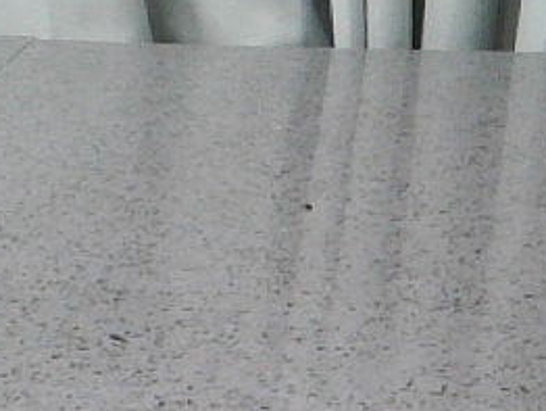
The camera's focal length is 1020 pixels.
Need depth of point 336,328 from the camera.
Options: 315mm | 151mm | 218mm
315mm
Need depth of point 469,36 from the camera.
Options: 1425mm | 654mm
654mm
Need depth of point 128,151 from the camera.
Options: 318mm | 219mm | 461mm
461mm
Need depth of point 330,57 from the camera.
Options: 346mm | 605mm | 198mm
605mm
Need depth of point 55,28 from the camera.
Options: 443mm | 636mm
636mm
Need depth of point 376,218 from the camera.
Options: 843mm | 394mm
394mm
Report the point-to-point distance between point 390,297 and point 330,57.
Options: 1023mm | 676mm | 294mm | 446mm
294mm
